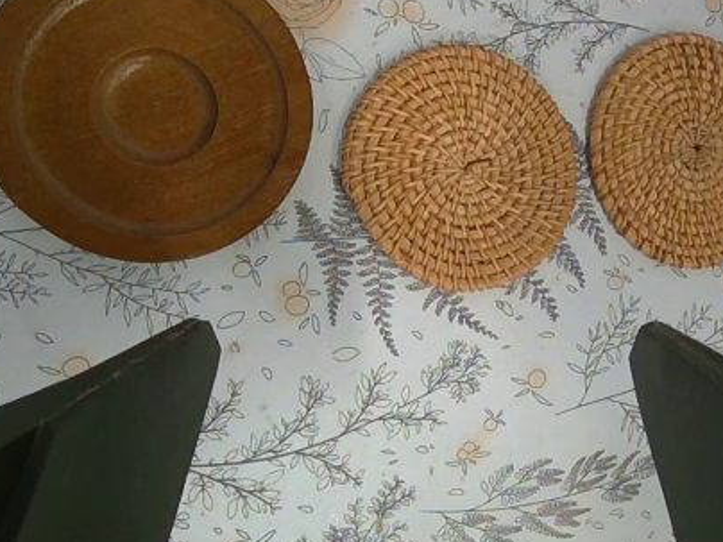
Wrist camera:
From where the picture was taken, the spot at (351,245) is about 0.272 metres away.
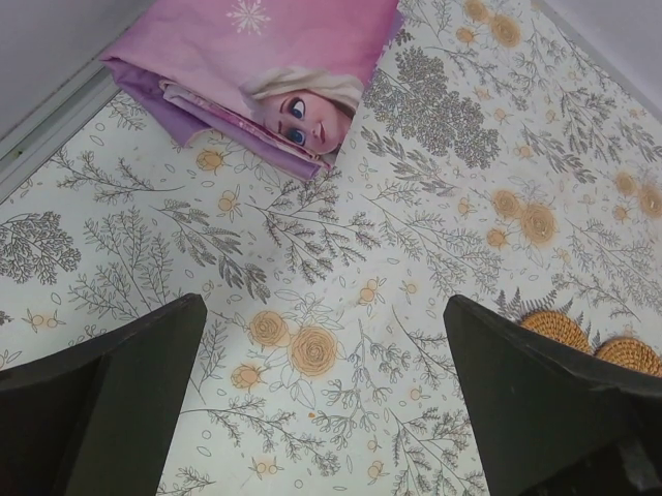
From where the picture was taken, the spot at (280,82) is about 0.325 metres away.
